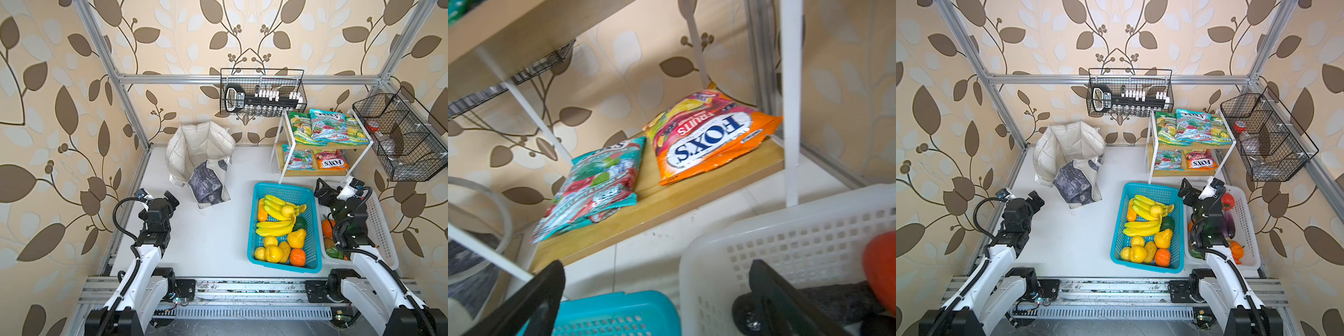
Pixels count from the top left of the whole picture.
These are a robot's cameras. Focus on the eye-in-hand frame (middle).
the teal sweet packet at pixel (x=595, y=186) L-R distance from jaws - Left by 6.8 cm
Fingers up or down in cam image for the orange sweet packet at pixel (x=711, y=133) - Up
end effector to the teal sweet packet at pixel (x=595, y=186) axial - 11.7 cm
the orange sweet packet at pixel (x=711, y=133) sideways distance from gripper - Right by 5.9 cm
